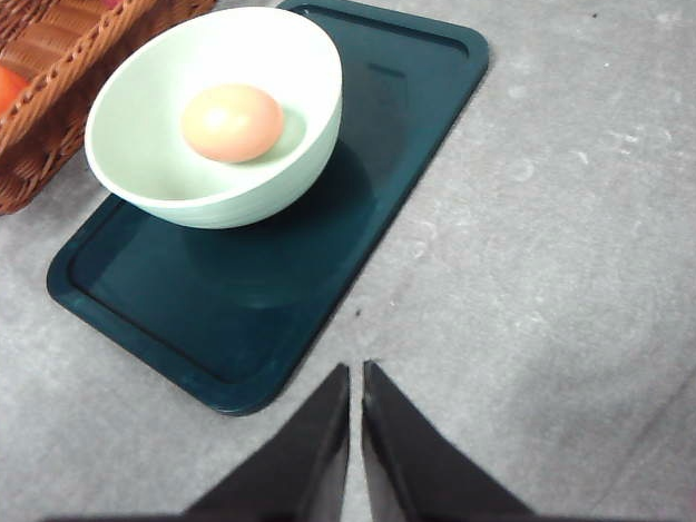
Q1. In this image, which is closer: the counter located at (x=568, y=271) or the tray located at (x=390, y=160)?
A1. the counter

Q2. At what distance from the camera does pixel (x=625, y=420) appear?
A2. about 20.5 centimeters

Q3. Which has the larger distance to the camera, pixel (x=303, y=308) or pixel (x=283, y=116)?
A3. pixel (x=283, y=116)

Q4. Range to pixel (x=262, y=69)?
A4. about 29.3 centimeters

Q5. 20 centimeters — is pixel (x=163, y=433) closer than that to the camera? True or false?
A5. false

